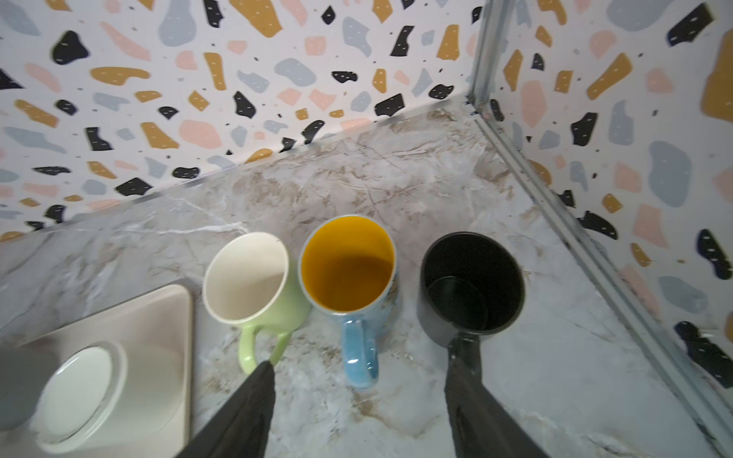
Input: Which side of the frame, right or left, would you cut away to lose the lime-green mug seen at (240, 277) while keeping the black mug seen at (472, 283)?
Output: Left
Input: From the camera's view, the space between the black mug seen at (472, 283) and the lime-green mug seen at (240, 277) lies on which side of the black mug seen at (472, 283), left or right?
Output: Left
